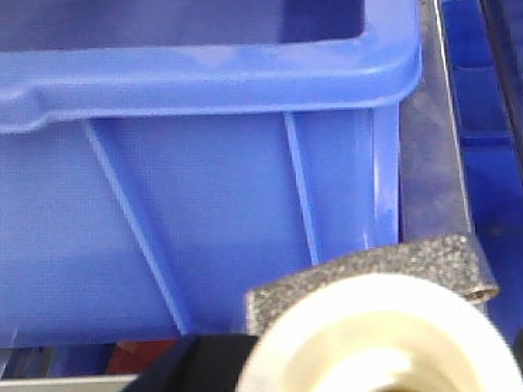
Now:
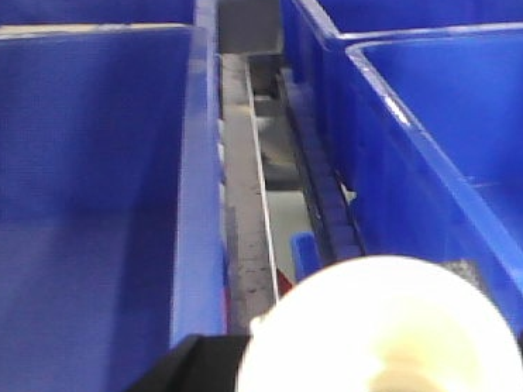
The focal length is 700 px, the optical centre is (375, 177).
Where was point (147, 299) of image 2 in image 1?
[312, 7]
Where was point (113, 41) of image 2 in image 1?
out of view
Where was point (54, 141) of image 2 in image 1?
out of view
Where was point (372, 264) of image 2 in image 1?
moved
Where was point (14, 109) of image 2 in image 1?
out of view
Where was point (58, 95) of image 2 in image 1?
out of view
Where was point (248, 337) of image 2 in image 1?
on the gripper
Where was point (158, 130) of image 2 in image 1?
out of view
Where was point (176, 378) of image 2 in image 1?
on the gripper
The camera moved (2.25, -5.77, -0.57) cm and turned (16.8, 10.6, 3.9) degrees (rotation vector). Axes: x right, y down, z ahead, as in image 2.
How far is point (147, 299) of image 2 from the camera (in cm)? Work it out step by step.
Same point in image 1: (312, 7)
Lens distortion: small
Without the rotation = (312, 7) rotated by (-16.8, -10.6, -3.9) degrees = (176, 223)
Parallax in y = 223 - 299 = -76 px
Pixels from centre = 223 - 177 = 46 px
Depth = (focal length * move down - pixels from centre * move ahead) / parallax = (700 * (-5.77) - 46 * (-0.57)) / (-76) = (-4039 - (-26.22)) / (-76) = -4012.78 / (-76) = 52.8 cm
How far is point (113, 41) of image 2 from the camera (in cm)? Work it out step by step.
Same point in image 1: out of view, so can't triangulate
Depth: about 56.7 cm
